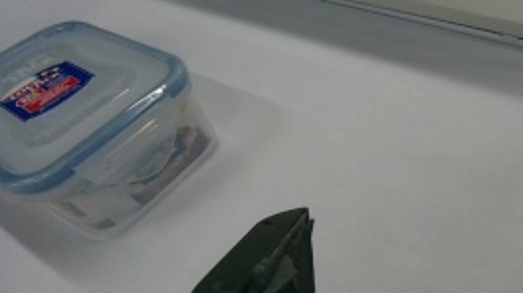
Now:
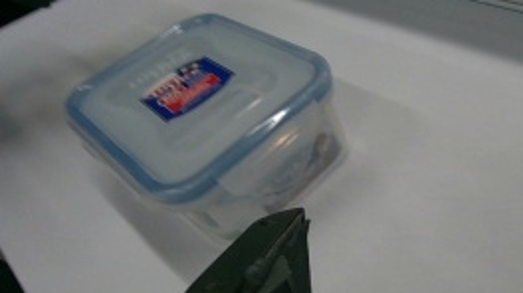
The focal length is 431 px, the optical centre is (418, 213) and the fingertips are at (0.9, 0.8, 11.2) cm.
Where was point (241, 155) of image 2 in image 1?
[97, 147]
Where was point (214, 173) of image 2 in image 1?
[70, 163]
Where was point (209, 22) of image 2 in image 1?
[72, 29]
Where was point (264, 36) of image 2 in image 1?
[124, 40]
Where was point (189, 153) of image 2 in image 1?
[44, 147]
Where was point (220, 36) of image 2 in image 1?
[82, 41]
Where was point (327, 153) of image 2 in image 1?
[194, 145]
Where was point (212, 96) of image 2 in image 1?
[72, 96]
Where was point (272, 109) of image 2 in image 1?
[128, 105]
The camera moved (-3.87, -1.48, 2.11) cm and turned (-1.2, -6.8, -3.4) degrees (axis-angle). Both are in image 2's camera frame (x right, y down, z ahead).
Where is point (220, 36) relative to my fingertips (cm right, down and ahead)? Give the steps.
Match in image 1: (82, 41)
Lens distortion: small
With the camera's turn undone = (82, 41) rotated by (1.2, 6.8, 3.4) degrees = (165, 27)
Disparity in x = 165 - 220 = -55 px
Pixels from centre = 165 - 418 = -253 px
Depth = (focal length * move right - pixels from centre * move ahead) / disparity = (431 * (-3.87) - (-253) * 2.11) / (-55) = (-1667.97 - (-533.83)) / (-55) = -1134.14 / (-55) = 20.6 cm
Right of the camera = (x - centre x) * depth / focal length = (220 - 418) * 20.6 / 431 = -9.5 cm
Down from the camera = (y - centre y) * depth / focal length = (36 - 213) * 20.6 / 431 = -8.5 cm
Offset = (right, down, depth) - fingertips = (-9.5, -8.5, 20.6) - (0.9, 0.8, 11.2) = (-10.4, -9.3, 9.4) cm
If I closed now, would that point be between the fingertips? no
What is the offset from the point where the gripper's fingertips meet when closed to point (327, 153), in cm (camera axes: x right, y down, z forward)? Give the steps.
Match in image 1: (194, 145)
Lens distortion: small
With the camera's turn undone = (194, 145) rotated by (1.2, 6.8, 3.4) degrees = (259, 128)
Disparity in x = 259 - 327 = -68 px
Pixels from centre = 259 - 418 = -159 px
Depth = (focal length * move right - pixels from centre * move ahead) / disparity = (431 * (-3.87) - (-159) * 2.11) / (-68) = (-1667.97 - (-335.49)) / (-68) = -1332.48 / (-68) = 19.6 cm
Right of the camera = (x - centre x) * depth / focal length = (327 - 418) * 19.6 / 431 = -4.1 cm
Down from the camera = (y - centre y) * depth / focal length = (153 - 213) * 19.6 / 431 = -2.7 cm
Offset = (right, down, depth) - fingertips = (-4.1, -2.7, 19.6) - (0.9, 0.8, 11.2) = (-5.0, -3.5, 8.4) cm
If I closed now, would that point be between the fingertips? no
